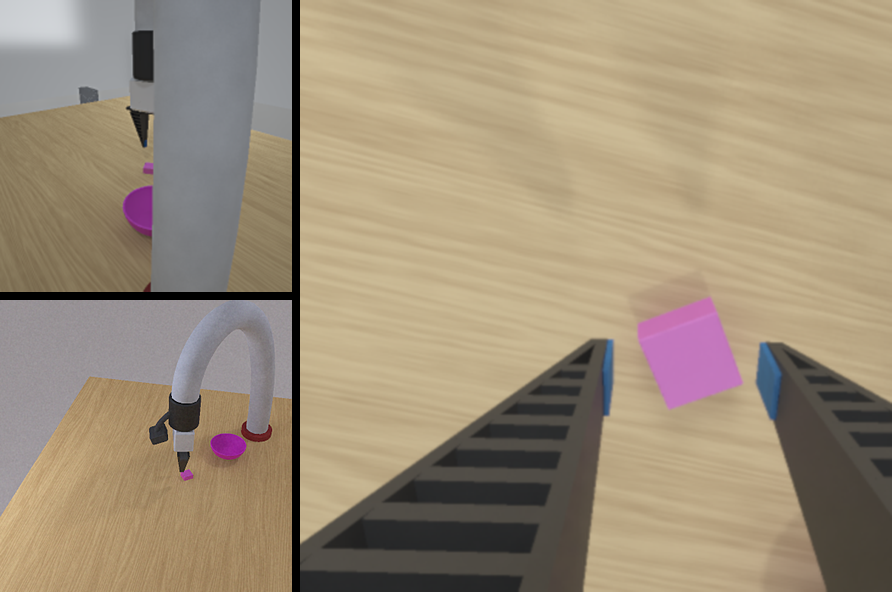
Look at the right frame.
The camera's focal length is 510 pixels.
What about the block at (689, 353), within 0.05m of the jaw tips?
Yes.

